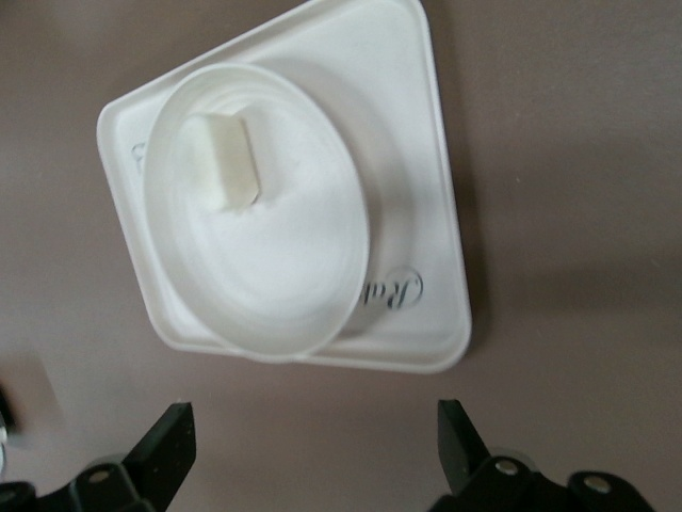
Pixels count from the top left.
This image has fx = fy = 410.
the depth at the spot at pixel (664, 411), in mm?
It's about 200 millimeters away.
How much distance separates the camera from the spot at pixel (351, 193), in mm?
Approximately 253 millimeters.
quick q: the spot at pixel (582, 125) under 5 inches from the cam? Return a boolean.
False
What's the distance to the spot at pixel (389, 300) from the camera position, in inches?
It's 10.2 inches away.
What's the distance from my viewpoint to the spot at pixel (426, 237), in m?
I'd estimate 0.236 meters.
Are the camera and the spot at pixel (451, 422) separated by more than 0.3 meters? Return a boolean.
False
